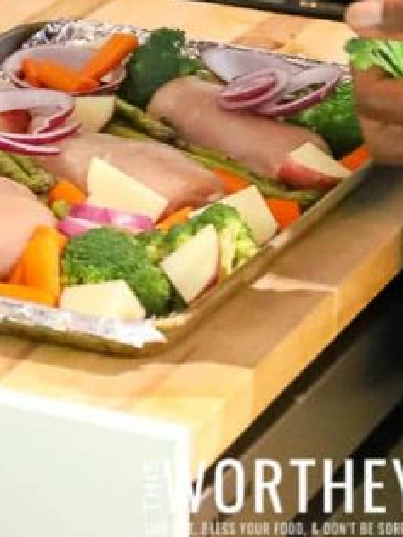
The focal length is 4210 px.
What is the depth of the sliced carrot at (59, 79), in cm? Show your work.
Edge pixels: (20, 74), (97, 82)
True span ~ 5.1 cm
Span in the image = sqrt((97 - 20)**2 + (82 - 74)**2) = 77 px
Distance = focal length * true span / span in the image = 4210 * 5.1 / 77 = 278.8 cm
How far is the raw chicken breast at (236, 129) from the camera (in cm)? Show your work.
Edge pixels: (164, 85), (327, 167)
True span ~ 11.7 cm
Span in the image = sqrt((327 - 164)**2 + (167 - 85)**2) = 182 px
Distance = focal length * true span / span in the image = 4210 * 11.7 / 182 = 270.6 cm
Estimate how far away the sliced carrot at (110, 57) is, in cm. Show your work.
Edge pixels: (134, 33), (87, 80)
True span ~ 4.4 cm
Span in the image = sqrt((134 - 87)**2 + (80 - 33)**2) = 66 px
Distance = focal length * true span / span in the image = 4210 * 4.4 / 66 = 280.7 cm
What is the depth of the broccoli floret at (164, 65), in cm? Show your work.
Edge pixels: (118, 97), (188, 45)
True span ~ 5.7 cm
Span in the image = sqrt((188 - 118)**2 + (97 - 45)**2) = 87 px
Distance = focal length * true span / span in the image = 4210 * 5.7 / 87 = 275.8 cm
